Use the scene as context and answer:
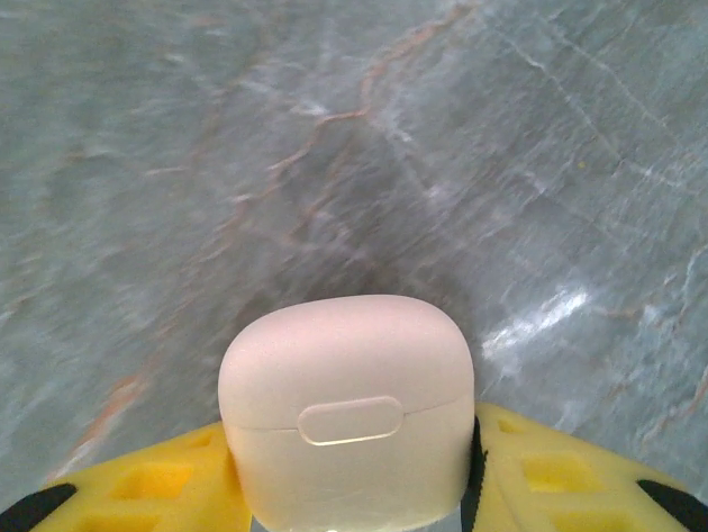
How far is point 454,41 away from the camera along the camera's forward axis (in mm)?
93

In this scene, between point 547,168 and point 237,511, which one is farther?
point 547,168

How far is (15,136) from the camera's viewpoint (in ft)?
0.31

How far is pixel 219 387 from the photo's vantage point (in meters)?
0.07

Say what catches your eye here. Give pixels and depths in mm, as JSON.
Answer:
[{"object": "clamped white case", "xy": [347, 408], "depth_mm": 69}]

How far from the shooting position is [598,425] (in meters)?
0.11

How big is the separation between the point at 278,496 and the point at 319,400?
0.02m

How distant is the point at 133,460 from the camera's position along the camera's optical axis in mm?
70

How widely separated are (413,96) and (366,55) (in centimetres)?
1.3

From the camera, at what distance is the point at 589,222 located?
100 millimetres

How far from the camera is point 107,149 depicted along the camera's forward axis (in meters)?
0.10

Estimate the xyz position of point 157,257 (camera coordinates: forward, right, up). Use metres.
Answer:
(0.099, -0.045, 0.002)

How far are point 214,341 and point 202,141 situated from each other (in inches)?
1.79

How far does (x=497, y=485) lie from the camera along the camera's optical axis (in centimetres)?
6.2

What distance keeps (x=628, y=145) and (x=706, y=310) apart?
0.04 metres

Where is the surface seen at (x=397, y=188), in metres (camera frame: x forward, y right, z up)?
(0.098, 0.010, 0.017)

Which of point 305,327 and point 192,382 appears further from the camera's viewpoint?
point 192,382
